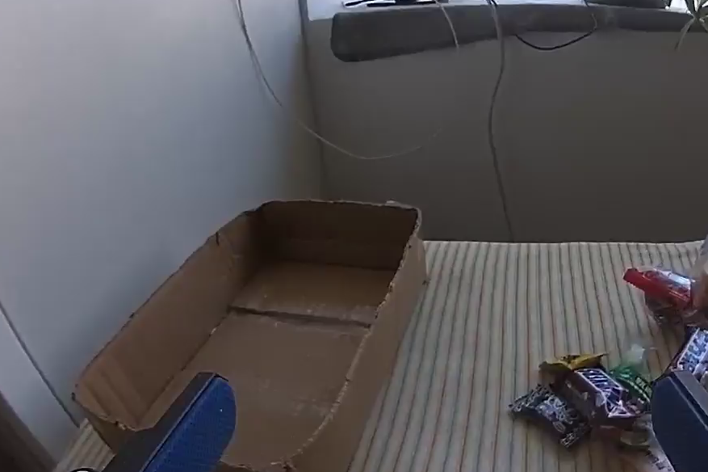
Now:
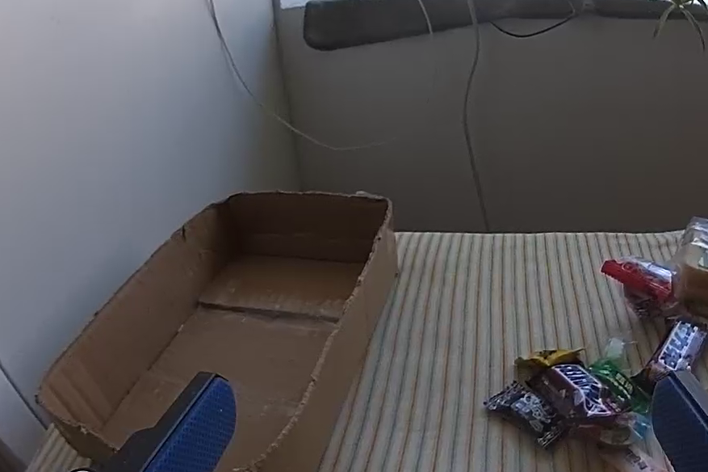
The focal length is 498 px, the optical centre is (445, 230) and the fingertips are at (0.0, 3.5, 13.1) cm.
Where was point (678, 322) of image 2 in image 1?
[697, 329]
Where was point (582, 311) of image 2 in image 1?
[604, 318]
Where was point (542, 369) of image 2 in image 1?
[566, 373]
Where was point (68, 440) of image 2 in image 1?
[102, 437]
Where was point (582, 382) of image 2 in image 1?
[604, 385]
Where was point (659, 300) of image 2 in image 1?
[678, 307]
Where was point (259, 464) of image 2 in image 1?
[295, 458]
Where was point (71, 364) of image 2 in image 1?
[106, 364]
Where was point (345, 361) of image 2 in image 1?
[377, 364]
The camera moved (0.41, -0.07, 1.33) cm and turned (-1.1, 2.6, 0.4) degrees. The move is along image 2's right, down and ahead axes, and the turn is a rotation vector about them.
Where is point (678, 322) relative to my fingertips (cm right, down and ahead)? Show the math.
Match in image 1: (697, 329)
Lens distortion: too large to triangulate
Depth: about 32.1 cm
Right of the camera: about 16.5 cm
Down from the camera: about 6.5 cm
From the fingertips = (right, down, depth) - fingertips = (16.5, 6.5, 32.1) - (0.0, 3.5, 13.1) = (16.5, 3.0, 19.0) cm
If I closed now, would that point be between the fingertips? no
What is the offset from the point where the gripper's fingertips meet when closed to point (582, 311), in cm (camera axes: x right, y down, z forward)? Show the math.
Match in image 1: (604, 318)
Lens distortion: small
With the camera's turn undone = (604, 318) rotated by (1.1, -2.6, -0.4) degrees = (580, 306)
Disparity in y = 306 - 311 = -5 px, too small to triangulate
Depth: about 36.2 cm
Right of the camera: about 10.3 cm
Down from the camera: about 6.1 cm
From the fingertips = (right, down, depth) - fingertips = (10.3, 6.1, 36.2) - (0.0, 3.5, 13.1) = (10.3, 2.6, 23.1) cm
If I closed now, would that point be between the fingertips? no
